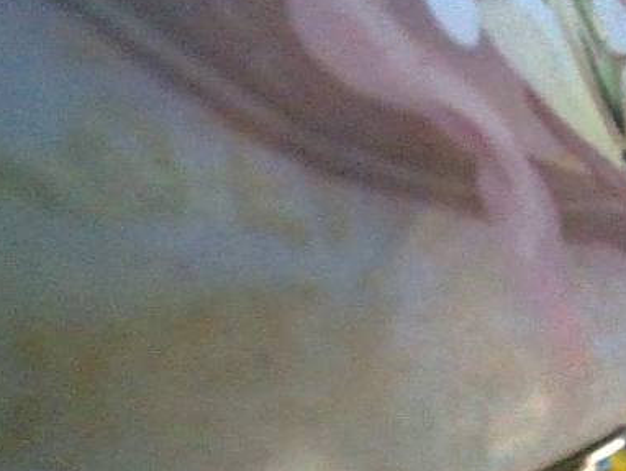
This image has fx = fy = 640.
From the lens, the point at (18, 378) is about 4.1 cm away.
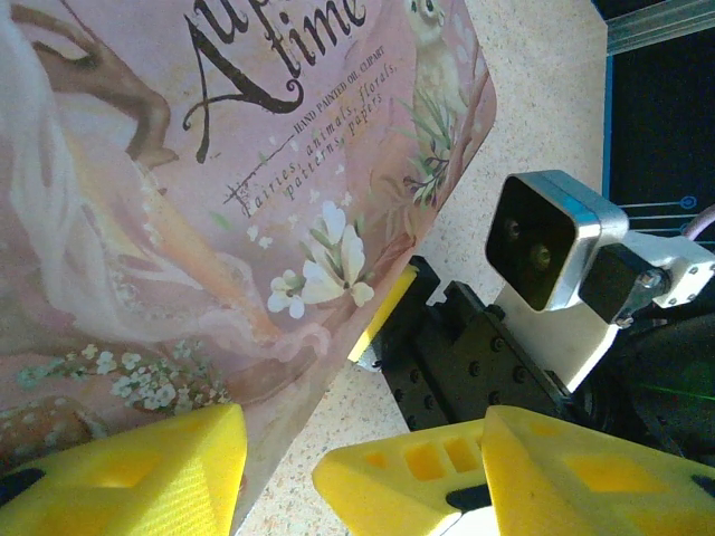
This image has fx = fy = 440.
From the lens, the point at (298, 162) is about 11.3 cm away.
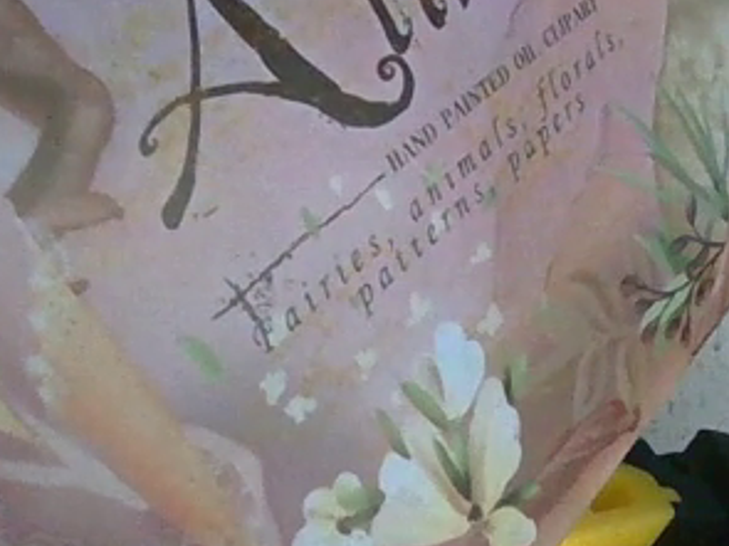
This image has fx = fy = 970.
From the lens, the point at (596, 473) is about 13.4 cm away.
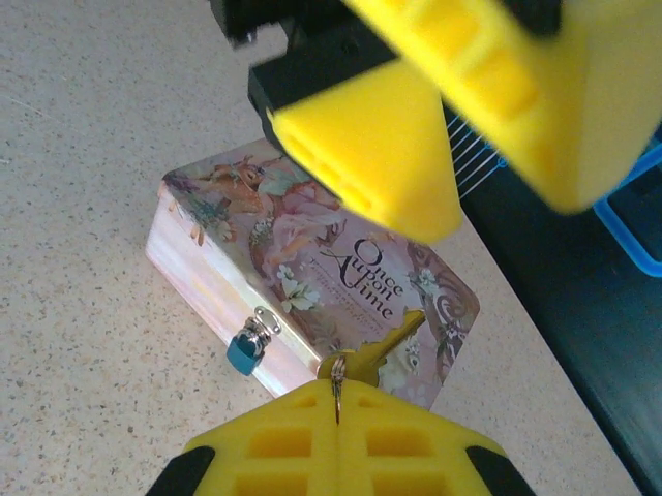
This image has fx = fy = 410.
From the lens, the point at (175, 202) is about 26.8 cm away.
